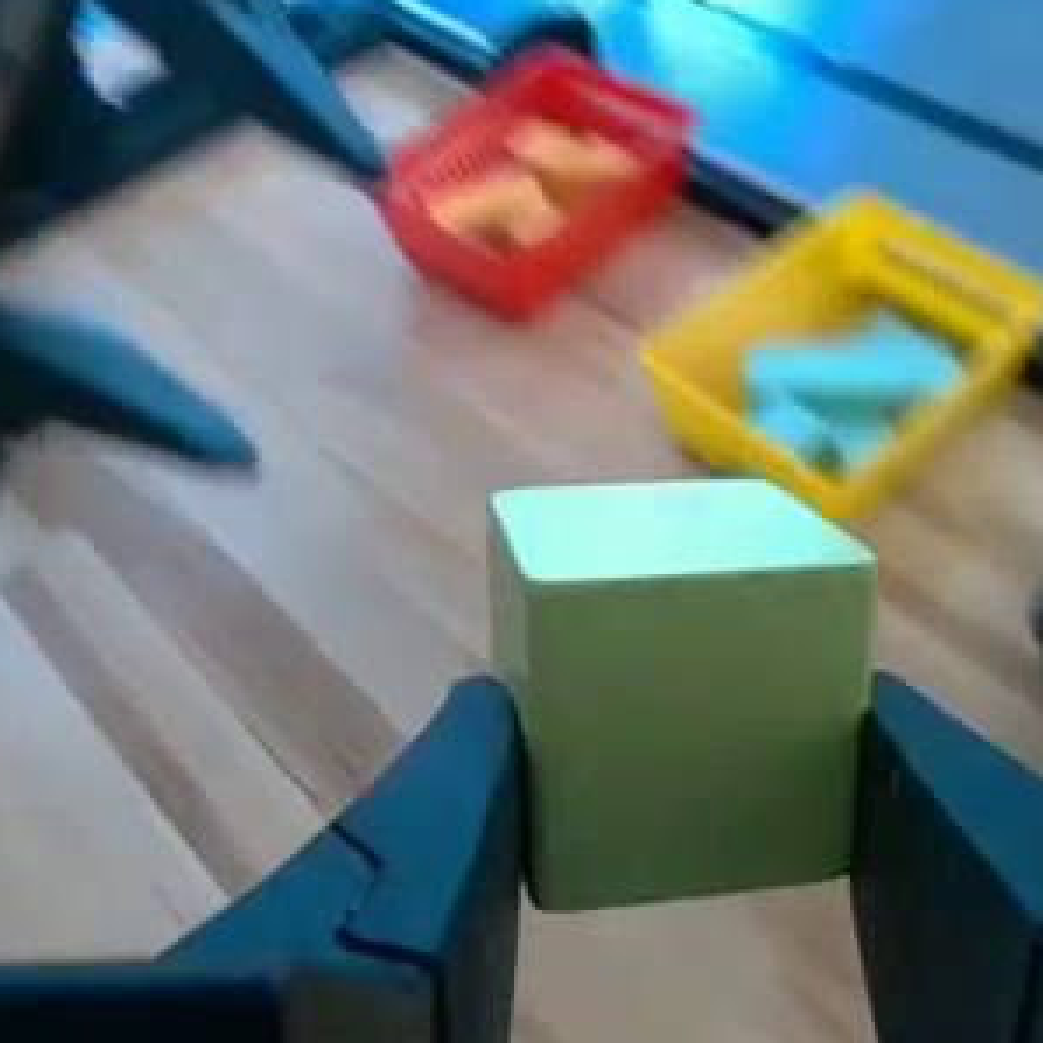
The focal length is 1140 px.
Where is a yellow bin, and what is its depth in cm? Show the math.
Pixel: (866, 257)
Edge pixels: (714, 464), (964, 245)
Apparent size = sqrt((964 - 714)^2 + (464 - 245)^2) = 332 px
Real size ≈ 15.6 cm
Depth = focal length * real size / apparent size = 1140 * 15.6 / 332 = 53.6 cm
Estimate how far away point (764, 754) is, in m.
0.097
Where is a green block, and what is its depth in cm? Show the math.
Pixel: (677, 589)
Edge pixels: (519, 700), (865, 684)
Apparent size = sqrt((865 - 519)^2 + (700 - 684)^2) = 346 px
Real size ≈ 3.0 cm
Depth = focal length * real size / apparent size = 1140 * 3.0 / 346 = 9.9 cm
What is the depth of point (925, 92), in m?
2.178
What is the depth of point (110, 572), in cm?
52.0
